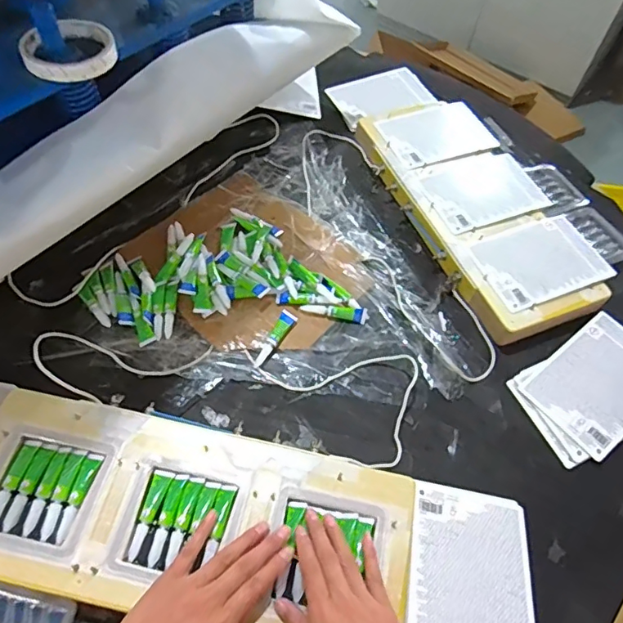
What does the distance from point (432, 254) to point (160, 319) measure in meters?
0.37

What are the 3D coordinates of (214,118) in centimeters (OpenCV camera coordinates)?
(-11.5, -23.0, 61.0)

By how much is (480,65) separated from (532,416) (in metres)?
2.17

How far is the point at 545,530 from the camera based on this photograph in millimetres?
528

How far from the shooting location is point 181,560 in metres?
0.44

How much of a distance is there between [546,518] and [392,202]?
466 millimetres

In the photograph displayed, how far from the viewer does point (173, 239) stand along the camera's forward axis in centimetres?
67.4

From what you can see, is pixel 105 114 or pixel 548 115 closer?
pixel 105 114

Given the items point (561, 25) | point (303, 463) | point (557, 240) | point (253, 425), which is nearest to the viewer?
point (303, 463)

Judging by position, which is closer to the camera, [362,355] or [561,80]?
[362,355]

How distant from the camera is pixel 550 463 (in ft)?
1.88

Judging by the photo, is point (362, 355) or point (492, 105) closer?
point (362, 355)

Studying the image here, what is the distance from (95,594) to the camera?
17.31 inches

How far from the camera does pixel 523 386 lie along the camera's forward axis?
61.7 cm

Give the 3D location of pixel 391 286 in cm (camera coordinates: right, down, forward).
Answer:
(10.7, -3.3, 68.7)

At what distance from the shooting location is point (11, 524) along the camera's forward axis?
46.7 centimetres

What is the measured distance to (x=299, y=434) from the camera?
567 millimetres

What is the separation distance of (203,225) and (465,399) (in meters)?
0.41

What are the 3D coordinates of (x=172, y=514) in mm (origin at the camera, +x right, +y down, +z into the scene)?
(-130, 190, 479)

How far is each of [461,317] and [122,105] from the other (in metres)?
0.48

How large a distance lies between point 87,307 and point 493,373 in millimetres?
502

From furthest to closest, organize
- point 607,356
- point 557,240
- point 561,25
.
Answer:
1. point 561,25
2. point 557,240
3. point 607,356

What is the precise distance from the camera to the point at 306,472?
50.8 cm
